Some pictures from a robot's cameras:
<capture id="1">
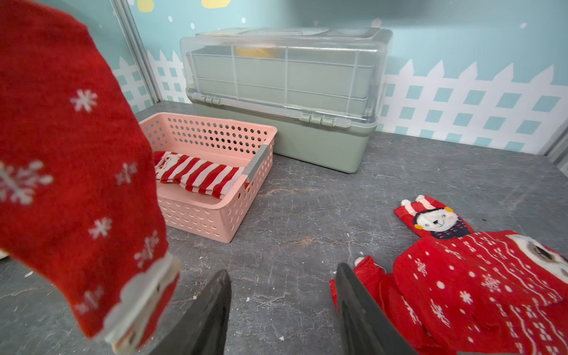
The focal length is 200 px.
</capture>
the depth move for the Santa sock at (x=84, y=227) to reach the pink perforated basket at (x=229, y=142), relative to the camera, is farther
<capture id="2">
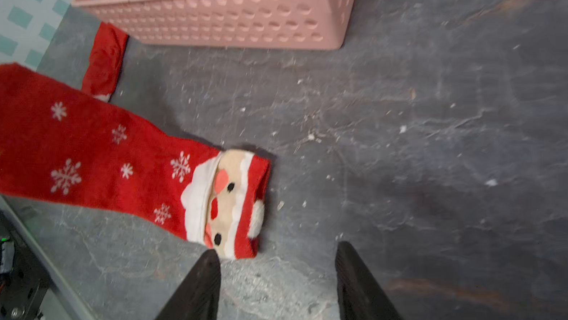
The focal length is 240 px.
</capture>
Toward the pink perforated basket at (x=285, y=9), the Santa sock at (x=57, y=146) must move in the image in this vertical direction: up.
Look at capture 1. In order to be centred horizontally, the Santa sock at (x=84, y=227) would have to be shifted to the right.
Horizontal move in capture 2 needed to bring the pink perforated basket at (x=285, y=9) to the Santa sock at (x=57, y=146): left.
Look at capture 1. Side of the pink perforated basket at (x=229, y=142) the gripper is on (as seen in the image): right
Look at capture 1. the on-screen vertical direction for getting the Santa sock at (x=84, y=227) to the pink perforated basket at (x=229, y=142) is up
